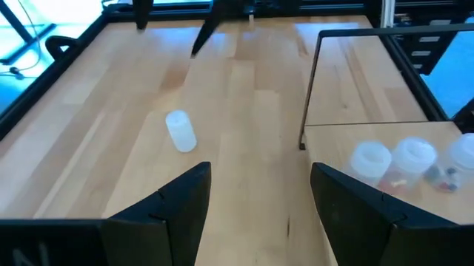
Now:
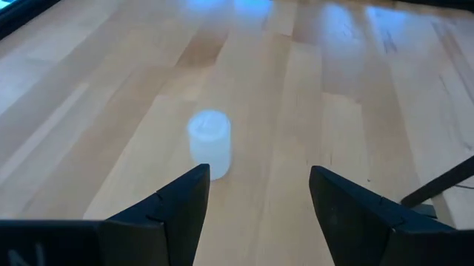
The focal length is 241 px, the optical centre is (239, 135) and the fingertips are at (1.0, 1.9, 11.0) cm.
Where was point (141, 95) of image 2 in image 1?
[139, 113]
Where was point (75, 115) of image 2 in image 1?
[100, 133]
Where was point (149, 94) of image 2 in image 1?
[143, 112]
